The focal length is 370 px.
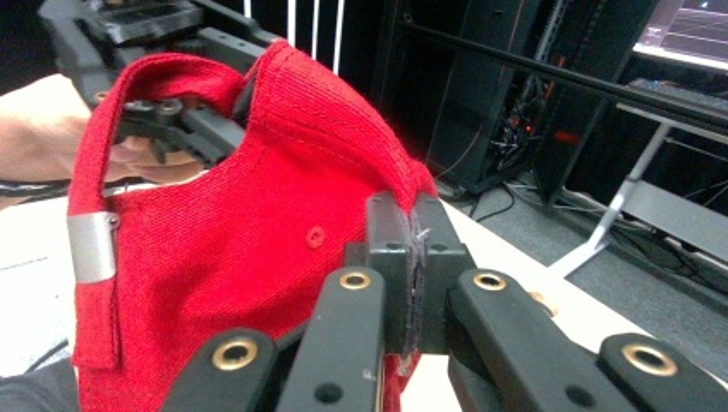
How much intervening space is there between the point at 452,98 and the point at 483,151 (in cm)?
29.0

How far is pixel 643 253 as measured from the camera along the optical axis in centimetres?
178.5

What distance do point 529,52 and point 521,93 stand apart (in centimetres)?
21.4

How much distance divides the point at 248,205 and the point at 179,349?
48mm

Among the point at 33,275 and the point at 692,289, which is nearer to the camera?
the point at 33,275

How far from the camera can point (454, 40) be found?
4.449 ft

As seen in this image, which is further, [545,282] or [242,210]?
[545,282]

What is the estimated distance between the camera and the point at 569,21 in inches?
72.80

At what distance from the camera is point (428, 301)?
81 mm

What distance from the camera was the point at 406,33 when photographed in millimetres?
1557

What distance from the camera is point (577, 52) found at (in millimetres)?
1858

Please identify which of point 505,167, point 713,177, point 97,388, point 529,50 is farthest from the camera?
point 505,167

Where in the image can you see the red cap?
[258, 224]

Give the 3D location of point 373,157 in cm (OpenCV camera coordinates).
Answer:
(0.3, -1.5, 11.3)

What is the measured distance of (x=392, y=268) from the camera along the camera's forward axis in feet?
0.260

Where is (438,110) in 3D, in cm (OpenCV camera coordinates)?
(35.9, -45.1, 177.6)

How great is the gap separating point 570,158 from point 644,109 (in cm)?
68.7

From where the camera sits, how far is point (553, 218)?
192.7 centimetres
